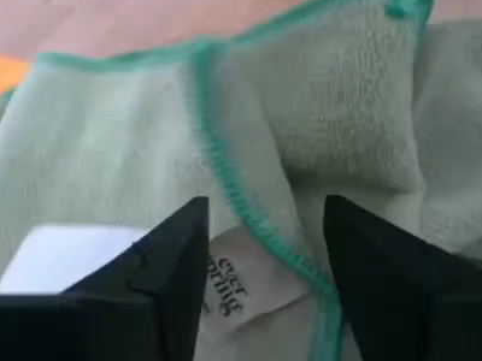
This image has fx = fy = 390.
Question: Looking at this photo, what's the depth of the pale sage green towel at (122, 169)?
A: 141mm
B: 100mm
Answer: A

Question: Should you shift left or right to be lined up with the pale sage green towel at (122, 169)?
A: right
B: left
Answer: B

